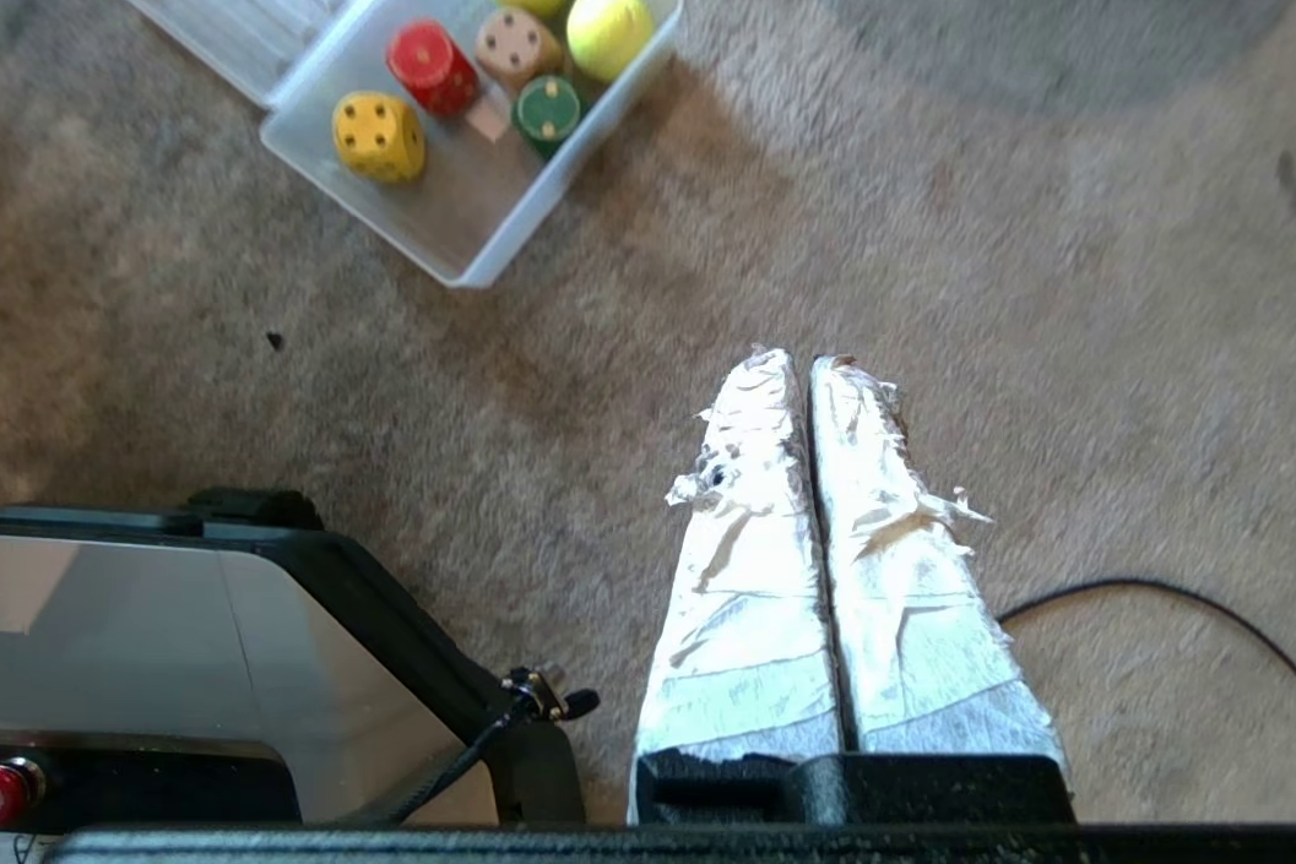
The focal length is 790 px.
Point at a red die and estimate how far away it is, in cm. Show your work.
Position in the image: (433, 71)
Endpoints: (406, 88), (458, 50)
Apparent size = √((458 − 406)² + (88 − 50)²) = 64 px
Actual size ≈ 4.8 cm
Depth = focal length × actual size ÷ apparent size = 790 × 4.8 ÷ 64 = 59.2 cm
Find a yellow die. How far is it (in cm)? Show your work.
Position in the image: (379, 139)
Endpoints: (378, 93), (378, 179)
Apparent size = 179 − 93 = 86 px
Actual size ≈ 6.2 cm
Depth = focal length × actual size ÷ apparent size = 790 × 6.2 ÷ 86 = 57.0 cm
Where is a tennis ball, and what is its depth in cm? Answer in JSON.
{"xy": [608, 20], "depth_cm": 57.9}
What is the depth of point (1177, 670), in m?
0.650
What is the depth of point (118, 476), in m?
0.628
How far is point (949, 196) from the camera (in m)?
0.645
